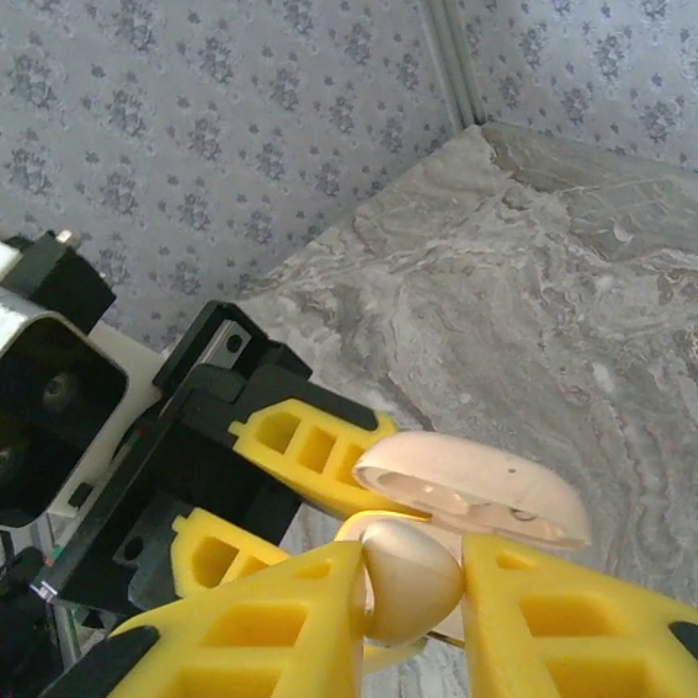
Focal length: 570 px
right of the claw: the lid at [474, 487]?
yep
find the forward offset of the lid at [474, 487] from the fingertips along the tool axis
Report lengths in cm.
approx. 2.3 cm
